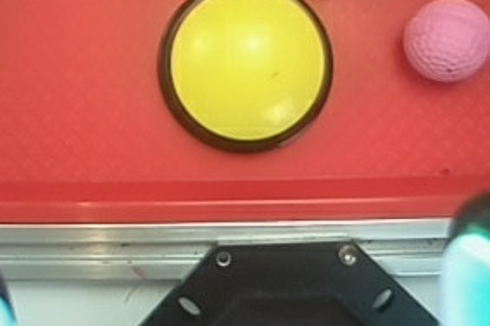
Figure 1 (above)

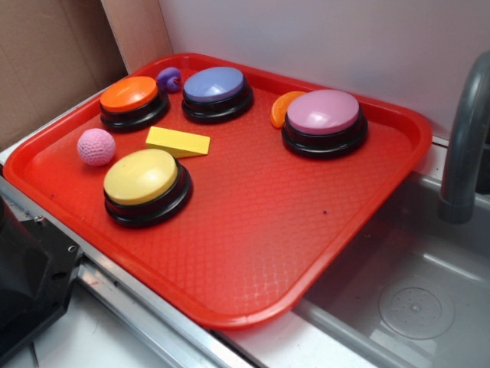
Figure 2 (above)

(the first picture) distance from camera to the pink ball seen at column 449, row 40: 25.4 centimeters
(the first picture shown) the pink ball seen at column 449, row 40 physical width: 4.0 centimeters
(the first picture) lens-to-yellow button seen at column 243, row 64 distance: 25.6 centimeters
